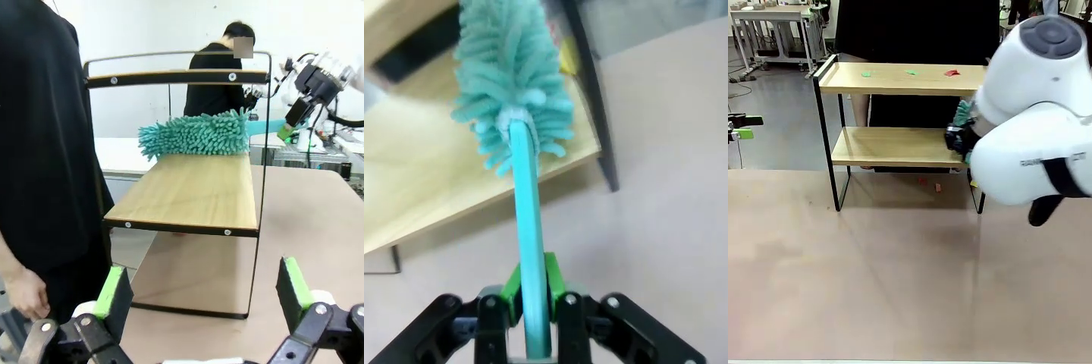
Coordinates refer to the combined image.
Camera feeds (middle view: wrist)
- Give the 3D distance separating the surface at (x=695, y=121) and the duster near (x=511, y=84). Measure in cm.
= 31.5
- Checking: how far is the duster near (x=511, y=84) from my camera right now? Measure in cm.
= 14.8
- Is distance camera to the surface at (x=439, y=61) smaller than 60 centimeters?
= Yes
- Please tell me the depth of the surface at (x=661, y=66) as seen from the camera. Measure in cm.
= 38.3
- How long would a straight line from the surface at (x=682, y=218) to the surface at (x=715, y=134) be? Measure in cm.
= 13.3
- Depth reading at the surface at (x=660, y=233)? Measure in cm.
= 33.7
- Is distance camera to the surface at (x=715, y=134) smaller than 50 centimeters?
= Yes
- Between the surface at (x=439, y=61) and the surface at (x=615, y=188), what's the distance? Measure in cm.
= 27.9
